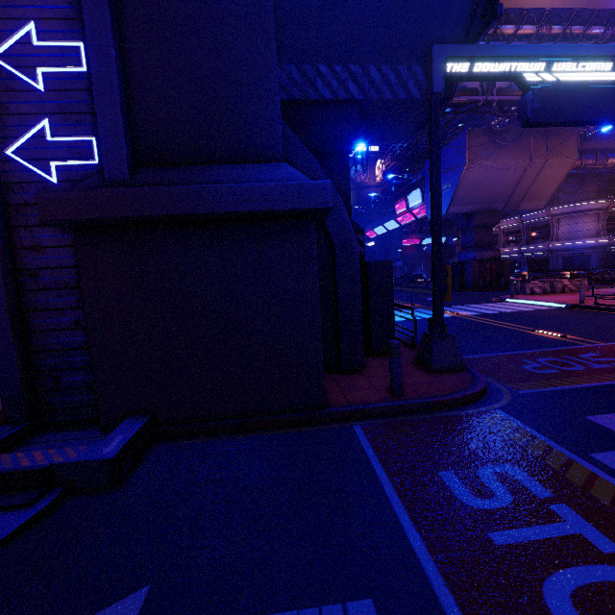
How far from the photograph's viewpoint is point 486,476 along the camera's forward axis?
384 cm

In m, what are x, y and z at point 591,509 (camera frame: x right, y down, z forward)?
(2.98, 2.12, 3.22)

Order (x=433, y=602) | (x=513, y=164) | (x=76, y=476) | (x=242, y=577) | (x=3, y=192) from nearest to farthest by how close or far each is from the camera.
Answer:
(x=433, y=602)
(x=242, y=577)
(x=76, y=476)
(x=3, y=192)
(x=513, y=164)

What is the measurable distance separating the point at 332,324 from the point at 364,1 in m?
7.48

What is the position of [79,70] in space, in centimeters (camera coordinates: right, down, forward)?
(-372, -386, 502)

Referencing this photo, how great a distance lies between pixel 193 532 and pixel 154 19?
752 centimetres

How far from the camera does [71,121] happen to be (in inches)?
200

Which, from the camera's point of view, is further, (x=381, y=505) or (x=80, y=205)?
(x=80, y=205)

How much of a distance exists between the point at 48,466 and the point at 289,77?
9.43 meters

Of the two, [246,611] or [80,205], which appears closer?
[246,611]

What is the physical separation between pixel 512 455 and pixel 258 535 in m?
3.47

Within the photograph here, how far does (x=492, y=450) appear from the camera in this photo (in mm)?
4359

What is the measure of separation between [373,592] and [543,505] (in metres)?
2.16

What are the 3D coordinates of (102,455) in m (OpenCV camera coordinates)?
(-2.71, 1.96, 4.05)

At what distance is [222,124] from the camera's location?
536cm

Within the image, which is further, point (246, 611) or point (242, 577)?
point (242, 577)

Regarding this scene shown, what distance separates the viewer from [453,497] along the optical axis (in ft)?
11.6

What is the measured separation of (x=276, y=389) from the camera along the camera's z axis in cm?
548

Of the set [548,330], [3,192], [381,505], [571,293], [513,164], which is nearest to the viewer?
[381,505]

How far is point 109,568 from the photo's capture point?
291 centimetres

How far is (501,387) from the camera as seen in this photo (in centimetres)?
650

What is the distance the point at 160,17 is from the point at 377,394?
7631 mm

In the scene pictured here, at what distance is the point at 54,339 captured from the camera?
5.38 m
